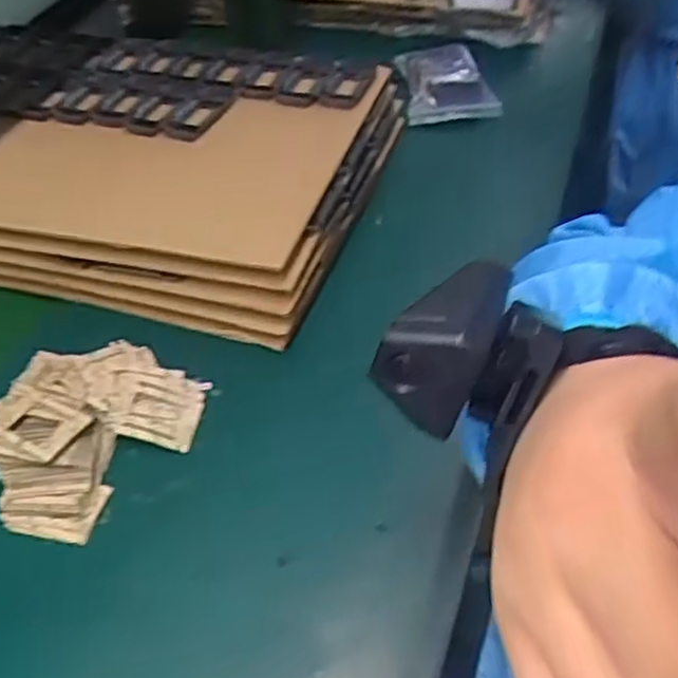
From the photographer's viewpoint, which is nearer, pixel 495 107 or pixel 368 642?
pixel 368 642

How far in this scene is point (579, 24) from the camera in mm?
823

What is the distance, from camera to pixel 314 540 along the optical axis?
0.445m

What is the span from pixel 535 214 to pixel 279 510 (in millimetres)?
408

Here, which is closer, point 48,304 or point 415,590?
point 415,590

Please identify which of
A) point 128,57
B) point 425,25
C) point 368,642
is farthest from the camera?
point 425,25

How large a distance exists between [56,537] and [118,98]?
1.325 ft

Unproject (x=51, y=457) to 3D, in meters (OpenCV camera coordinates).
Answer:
(-0.178, 0.074, 0.469)

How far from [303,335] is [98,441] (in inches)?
6.40

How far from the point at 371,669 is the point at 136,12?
84.1 cm

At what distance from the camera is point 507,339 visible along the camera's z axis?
0.219m

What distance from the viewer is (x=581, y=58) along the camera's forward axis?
79.1 cm

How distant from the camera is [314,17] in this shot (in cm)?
83.7

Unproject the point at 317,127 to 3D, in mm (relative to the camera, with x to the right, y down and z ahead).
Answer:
(-19, -186, 662)

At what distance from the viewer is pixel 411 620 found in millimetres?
405

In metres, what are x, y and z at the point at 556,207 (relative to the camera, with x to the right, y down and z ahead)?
(0.208, -0.126, 0.725)

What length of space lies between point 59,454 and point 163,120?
315 mm

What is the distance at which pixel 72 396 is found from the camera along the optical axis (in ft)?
1.653

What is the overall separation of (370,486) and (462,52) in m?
0.504

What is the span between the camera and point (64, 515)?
0.457m

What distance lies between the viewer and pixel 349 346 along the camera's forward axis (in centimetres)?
55.4

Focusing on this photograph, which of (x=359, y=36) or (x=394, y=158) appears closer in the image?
(x=394, y=158)

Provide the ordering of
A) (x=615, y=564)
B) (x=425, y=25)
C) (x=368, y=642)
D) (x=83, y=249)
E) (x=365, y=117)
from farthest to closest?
1. (x=425, y=25)
2. (x=365, y=117)
3. (x=83, y=249)
4. (x=368, y=642)
5. (x=615, y=564)
